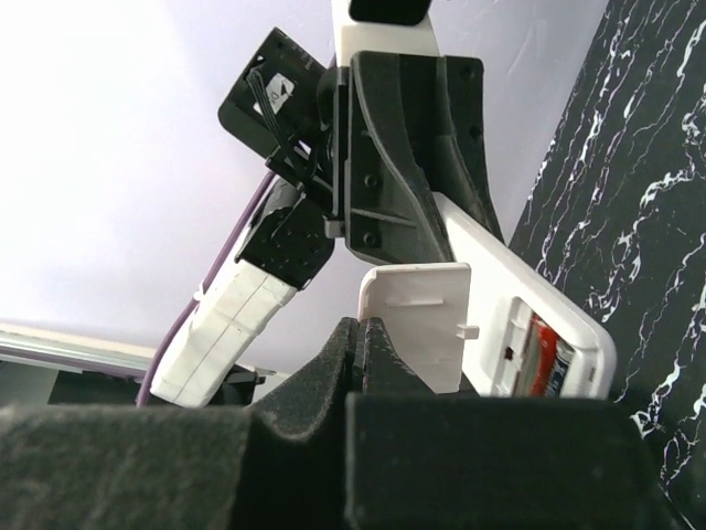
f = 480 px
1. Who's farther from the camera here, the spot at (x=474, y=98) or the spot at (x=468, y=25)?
spot at (x=468, y=25)
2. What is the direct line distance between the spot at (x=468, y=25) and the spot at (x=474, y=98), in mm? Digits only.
476
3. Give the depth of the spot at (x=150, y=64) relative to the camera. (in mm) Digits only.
646
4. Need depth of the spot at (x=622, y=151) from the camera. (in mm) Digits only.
511
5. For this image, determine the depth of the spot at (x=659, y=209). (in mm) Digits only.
437
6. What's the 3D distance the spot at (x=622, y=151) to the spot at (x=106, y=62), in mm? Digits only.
650
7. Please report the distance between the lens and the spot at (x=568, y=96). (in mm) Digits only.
679
